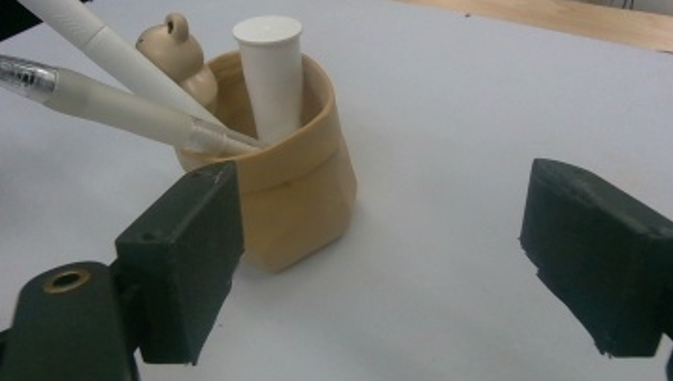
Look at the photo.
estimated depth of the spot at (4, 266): 224 mm
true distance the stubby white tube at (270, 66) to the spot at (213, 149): 41 mm
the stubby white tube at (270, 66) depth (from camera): 161 mm
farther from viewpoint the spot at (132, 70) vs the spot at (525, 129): The spot at (525, 129)
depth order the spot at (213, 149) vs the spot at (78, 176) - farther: The spot at (78, 176)
